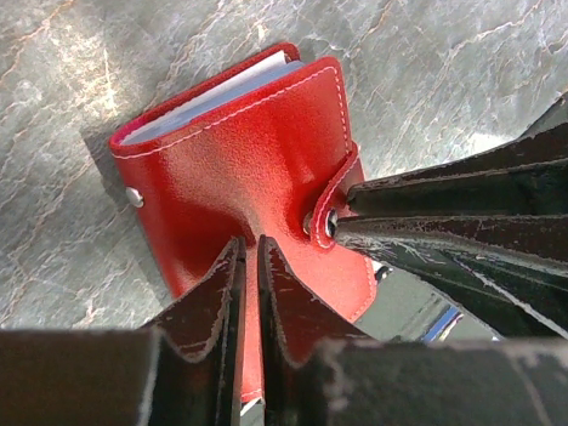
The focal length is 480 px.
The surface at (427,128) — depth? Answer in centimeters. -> 22.2 cm, roughly.
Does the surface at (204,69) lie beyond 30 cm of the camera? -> No
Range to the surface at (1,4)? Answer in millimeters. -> Maybe 106 mm.
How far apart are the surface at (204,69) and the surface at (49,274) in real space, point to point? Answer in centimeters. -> They're about 7.5 cm apart.
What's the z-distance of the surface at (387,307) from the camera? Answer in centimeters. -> Roughly 23.8 cm.
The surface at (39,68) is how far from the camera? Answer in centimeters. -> It's about 11.5 cm away.
